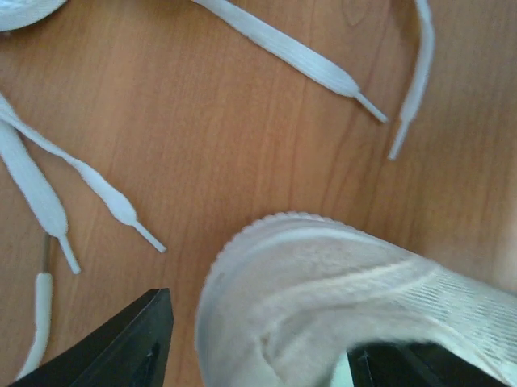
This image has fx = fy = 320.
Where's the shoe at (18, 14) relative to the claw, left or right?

Left.

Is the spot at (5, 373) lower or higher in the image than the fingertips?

Lower.

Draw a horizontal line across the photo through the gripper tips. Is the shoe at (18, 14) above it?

Yes.

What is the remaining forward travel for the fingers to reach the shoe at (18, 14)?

~8.4 centimetres.

